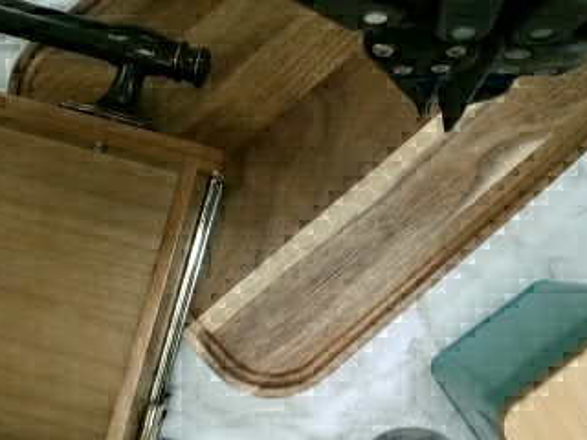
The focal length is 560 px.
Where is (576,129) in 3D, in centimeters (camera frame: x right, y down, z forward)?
(20.3, -6.5, 39.5)

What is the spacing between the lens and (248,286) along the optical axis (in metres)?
0.39

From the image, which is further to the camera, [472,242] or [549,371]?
[472,242]

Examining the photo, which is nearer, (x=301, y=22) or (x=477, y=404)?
(x=477, y=404)

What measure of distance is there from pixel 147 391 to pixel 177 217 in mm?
107

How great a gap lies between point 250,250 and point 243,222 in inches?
0.78

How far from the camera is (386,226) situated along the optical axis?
1.291 ft

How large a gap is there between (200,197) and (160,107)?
11.4cm

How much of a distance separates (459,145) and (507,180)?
0.04m

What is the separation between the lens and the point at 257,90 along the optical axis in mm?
403

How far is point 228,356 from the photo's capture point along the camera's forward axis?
390 mm

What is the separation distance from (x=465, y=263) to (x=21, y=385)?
11.96 inches

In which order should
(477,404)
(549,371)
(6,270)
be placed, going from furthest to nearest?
(6,270)
(477,404)
(549,371)

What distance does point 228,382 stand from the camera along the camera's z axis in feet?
1.28

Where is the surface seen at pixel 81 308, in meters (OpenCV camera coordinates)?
(-0.136, 0.057, 0.377)

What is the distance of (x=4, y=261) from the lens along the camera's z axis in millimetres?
378

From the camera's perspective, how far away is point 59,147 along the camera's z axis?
384 mm

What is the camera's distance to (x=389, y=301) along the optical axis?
39.1 centimetres

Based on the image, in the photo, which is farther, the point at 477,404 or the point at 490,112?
the point at 490,112

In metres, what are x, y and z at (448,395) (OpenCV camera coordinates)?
(0.105, 0.119, 0.380)

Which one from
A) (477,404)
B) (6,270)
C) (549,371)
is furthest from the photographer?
(6,270)

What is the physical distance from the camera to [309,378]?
0.39 m

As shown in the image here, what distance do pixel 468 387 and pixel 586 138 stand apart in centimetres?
20.7
